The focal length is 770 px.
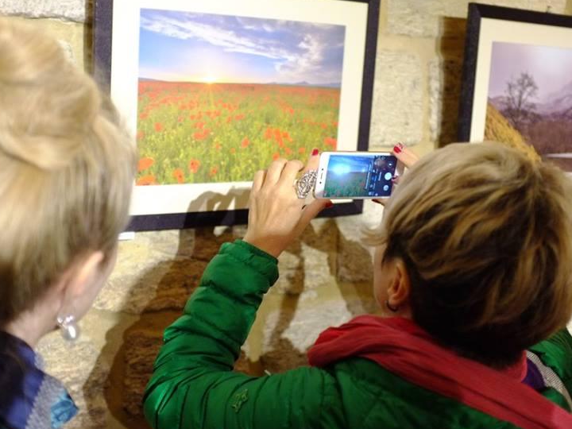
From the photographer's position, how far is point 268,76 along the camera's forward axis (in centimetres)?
127

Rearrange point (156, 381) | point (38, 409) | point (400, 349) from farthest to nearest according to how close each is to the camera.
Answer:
point (156, 381) → point (400, 349) → point (38, 409)

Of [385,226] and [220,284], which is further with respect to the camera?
[220,284]

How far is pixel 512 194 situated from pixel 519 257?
69mm

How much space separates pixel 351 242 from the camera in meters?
1.46

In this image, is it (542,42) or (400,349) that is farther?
(542,42)

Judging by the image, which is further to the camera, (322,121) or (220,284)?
(322,121)

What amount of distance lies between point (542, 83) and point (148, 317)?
0.93 meters

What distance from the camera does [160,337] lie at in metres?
1.28

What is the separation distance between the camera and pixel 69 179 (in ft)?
2.07

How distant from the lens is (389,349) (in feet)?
2.79

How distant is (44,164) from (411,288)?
0.45 metres

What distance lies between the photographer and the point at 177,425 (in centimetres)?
98

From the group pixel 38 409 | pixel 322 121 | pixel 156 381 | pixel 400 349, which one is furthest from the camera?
pixel 322 121

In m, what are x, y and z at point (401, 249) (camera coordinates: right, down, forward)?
(0.13, 0.04, 0.89)

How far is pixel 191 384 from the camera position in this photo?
3.26 ft

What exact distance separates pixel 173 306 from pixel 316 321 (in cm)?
30

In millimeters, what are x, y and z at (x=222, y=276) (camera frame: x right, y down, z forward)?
(-89, 88, 1083)

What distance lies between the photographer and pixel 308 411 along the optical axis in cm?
86

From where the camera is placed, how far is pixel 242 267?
1090mm

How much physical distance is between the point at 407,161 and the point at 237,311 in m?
0.37

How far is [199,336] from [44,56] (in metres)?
0.52

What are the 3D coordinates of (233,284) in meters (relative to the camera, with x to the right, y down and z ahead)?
(-0.07, 0.10, 1.08)
